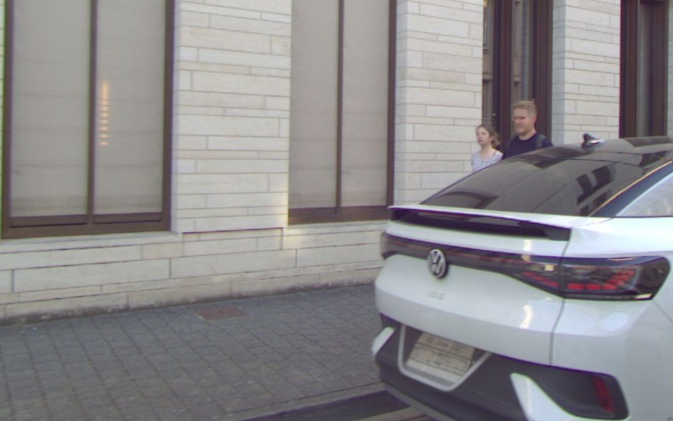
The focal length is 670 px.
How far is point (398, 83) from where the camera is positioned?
23.2 ft

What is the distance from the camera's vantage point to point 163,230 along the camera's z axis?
6156 mm

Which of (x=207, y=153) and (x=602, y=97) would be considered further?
(x=602, y=97)

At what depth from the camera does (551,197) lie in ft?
9.54

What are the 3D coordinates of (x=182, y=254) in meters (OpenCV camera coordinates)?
(-1.34, 0.36, 6.10)

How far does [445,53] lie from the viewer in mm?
7267

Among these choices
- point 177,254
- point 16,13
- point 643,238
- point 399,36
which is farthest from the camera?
point 399,36

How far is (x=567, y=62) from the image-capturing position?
822cm

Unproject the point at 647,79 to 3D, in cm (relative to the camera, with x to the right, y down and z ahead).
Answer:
(461, -184, 956)

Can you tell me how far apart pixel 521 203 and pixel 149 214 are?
12.8 ft

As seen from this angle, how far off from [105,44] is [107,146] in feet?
2.76

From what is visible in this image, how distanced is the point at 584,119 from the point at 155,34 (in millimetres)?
5352

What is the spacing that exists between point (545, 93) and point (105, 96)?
5272 millimetres

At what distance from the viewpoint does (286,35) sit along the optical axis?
6.58 meters

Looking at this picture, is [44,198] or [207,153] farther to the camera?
[207,153]

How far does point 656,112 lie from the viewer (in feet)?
31.2

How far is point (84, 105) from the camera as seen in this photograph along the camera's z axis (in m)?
5.79

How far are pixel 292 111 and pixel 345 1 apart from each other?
127 cm

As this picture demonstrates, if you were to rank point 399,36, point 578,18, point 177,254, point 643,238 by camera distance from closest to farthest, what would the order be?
point 643,238 → point 177,254 → point 399,36 → point 578,18

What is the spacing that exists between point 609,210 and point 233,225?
4.11m

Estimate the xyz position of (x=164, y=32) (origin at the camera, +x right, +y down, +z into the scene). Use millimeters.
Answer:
(-1514, -1518, 5987)

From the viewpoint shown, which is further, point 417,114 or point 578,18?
point 578,18

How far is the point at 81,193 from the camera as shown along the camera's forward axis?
5872mm
